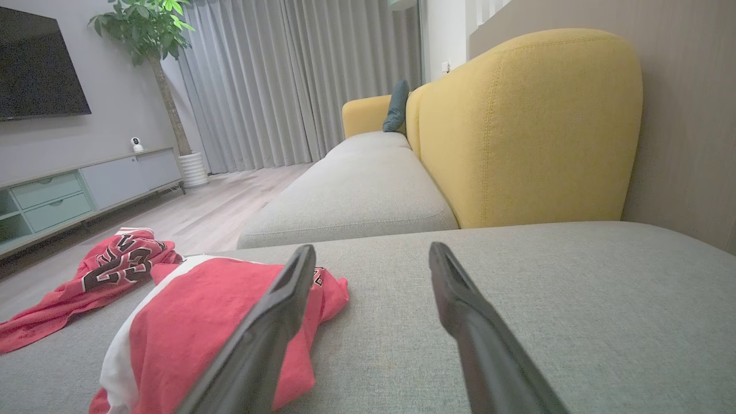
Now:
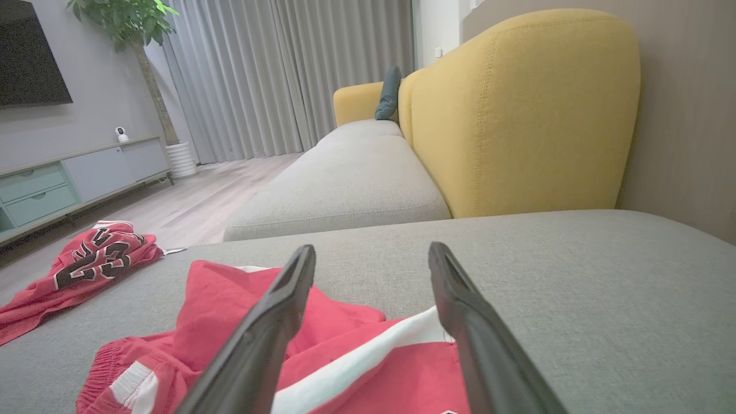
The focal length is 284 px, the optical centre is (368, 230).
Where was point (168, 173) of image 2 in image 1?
[180, 183]
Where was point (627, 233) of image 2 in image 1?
[630, 244]
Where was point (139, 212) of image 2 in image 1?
[152, 220]
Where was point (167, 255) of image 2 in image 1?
[185, 261]
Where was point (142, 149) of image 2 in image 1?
[156, 159]
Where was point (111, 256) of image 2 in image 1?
[134, 261]
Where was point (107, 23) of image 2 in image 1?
[126, 39]
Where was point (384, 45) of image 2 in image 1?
[392, 59]
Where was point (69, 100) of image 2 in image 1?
[87, 111]
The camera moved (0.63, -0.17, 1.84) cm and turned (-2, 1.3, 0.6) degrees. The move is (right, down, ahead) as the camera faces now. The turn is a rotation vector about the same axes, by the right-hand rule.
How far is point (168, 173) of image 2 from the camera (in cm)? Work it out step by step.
Same point in image 1: (180, 183)
Lens distortion: small
With the camera's turn undone = (180, 183) rotated by (2, -1.3, -0.6) degrees = (169, 174)
Disparity in x = 169 - 168 = 1 px, too small to triangulate
Depth ~ 294.5 cm
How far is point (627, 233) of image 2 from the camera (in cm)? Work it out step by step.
Same point in image 1: (630, 244)
Lens distortion: too large to triangulate
Depth ~ 35.6 cm
